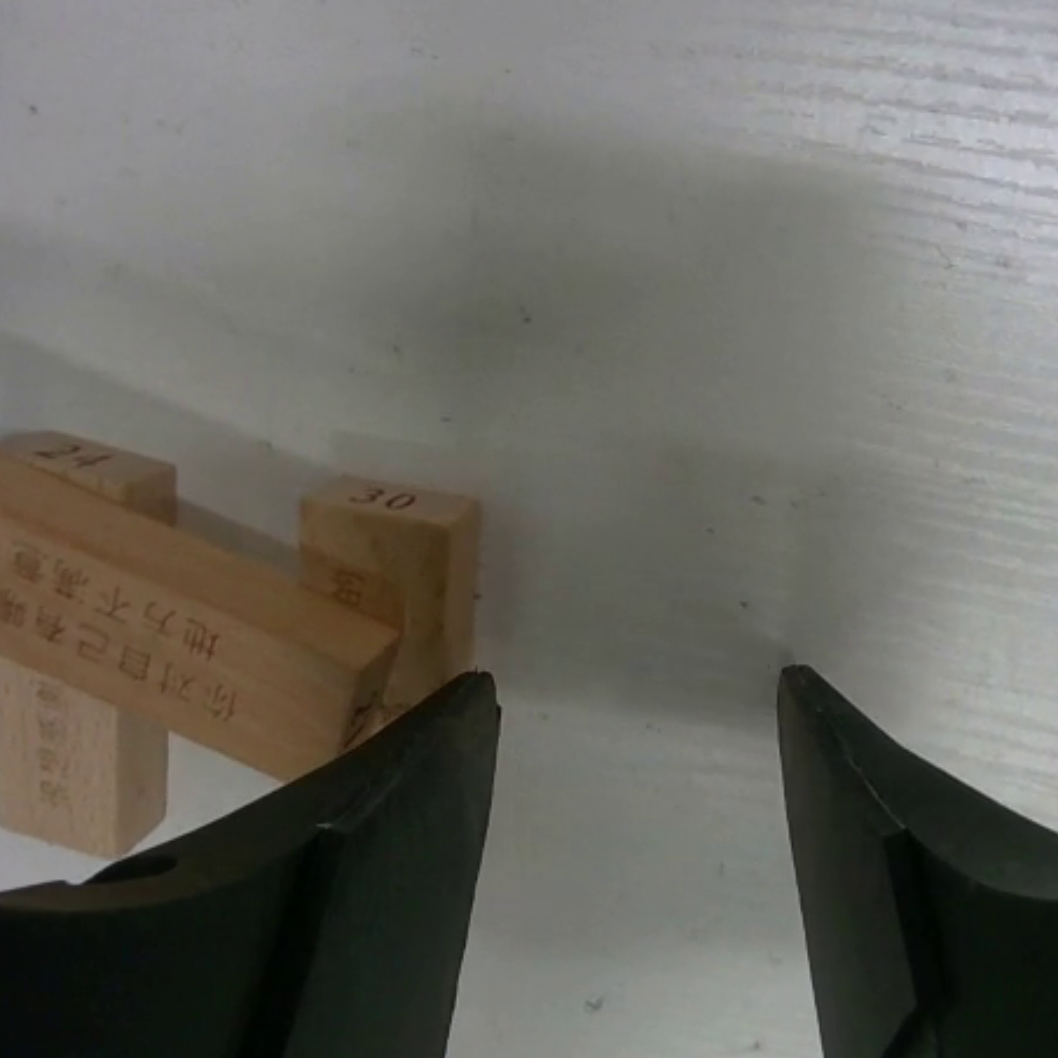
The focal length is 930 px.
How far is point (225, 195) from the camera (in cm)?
13.8
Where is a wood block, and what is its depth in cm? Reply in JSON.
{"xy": [146, 619], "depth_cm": 13.1}
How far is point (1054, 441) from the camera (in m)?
0.13
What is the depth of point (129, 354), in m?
0.15
